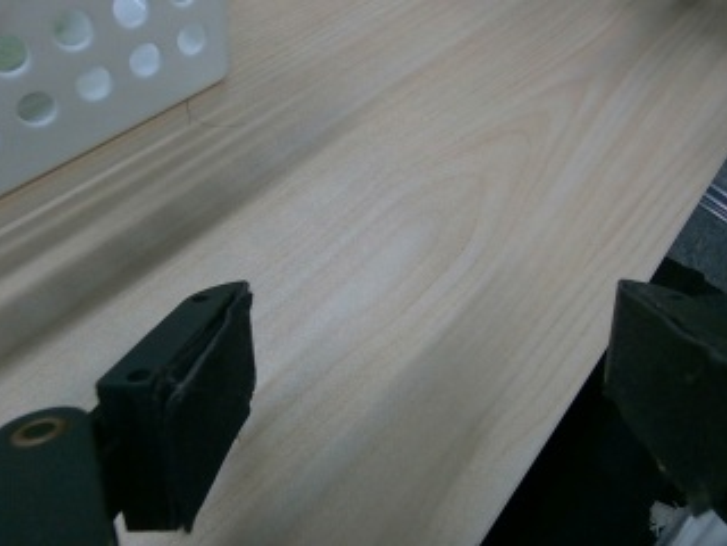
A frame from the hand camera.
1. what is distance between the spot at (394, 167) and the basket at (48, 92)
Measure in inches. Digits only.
3.7
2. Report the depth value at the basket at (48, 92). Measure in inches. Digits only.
4.8
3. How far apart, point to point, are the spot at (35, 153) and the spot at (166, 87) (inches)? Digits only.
1.6
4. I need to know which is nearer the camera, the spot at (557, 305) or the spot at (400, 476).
spot at (400, 476)
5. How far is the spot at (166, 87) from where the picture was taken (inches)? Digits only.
5.9
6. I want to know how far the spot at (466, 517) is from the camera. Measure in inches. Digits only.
4.4
